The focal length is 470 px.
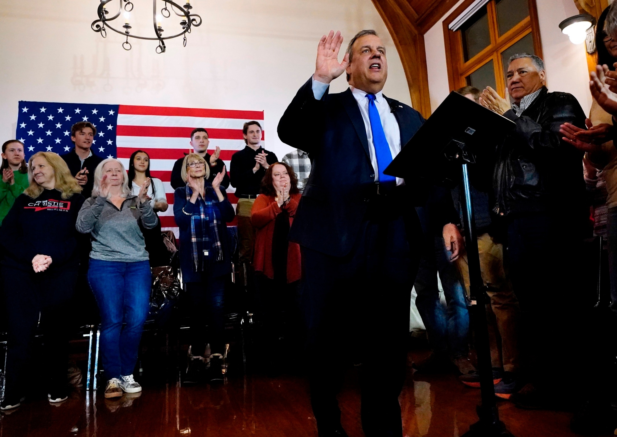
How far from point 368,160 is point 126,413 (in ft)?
5.99

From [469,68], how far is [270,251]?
12.9ft

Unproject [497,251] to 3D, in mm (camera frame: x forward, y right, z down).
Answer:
(2551, 1034, 178)

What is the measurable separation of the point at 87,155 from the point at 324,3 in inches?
150

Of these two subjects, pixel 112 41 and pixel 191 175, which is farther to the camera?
pixel 112 41

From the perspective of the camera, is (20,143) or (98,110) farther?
(98,110)

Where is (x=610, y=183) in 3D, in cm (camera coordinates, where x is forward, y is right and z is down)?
(172, 111, -13)

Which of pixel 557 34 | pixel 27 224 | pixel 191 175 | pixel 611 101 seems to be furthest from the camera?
pixel 557 34

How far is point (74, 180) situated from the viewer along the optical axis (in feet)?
10.1

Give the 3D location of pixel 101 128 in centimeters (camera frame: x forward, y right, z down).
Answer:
(525, -234, -102)

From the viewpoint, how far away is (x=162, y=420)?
7.21 feet

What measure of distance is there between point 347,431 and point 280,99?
4.76 m

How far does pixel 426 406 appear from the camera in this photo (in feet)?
7.07

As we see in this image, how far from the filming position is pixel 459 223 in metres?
1.95

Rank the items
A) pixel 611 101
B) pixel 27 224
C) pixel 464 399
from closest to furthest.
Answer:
pixel 611 101 < pixel 464 399 < pixel 27 224

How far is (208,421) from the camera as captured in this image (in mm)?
2129

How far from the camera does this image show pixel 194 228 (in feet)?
10.7

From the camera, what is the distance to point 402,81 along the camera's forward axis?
651cm

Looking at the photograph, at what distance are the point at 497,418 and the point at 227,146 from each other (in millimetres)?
4661

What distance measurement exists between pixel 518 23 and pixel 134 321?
480cm

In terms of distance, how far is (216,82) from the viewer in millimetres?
5781

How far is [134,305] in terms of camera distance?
116 inches

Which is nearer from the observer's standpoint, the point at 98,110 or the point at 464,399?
the point at 464,399
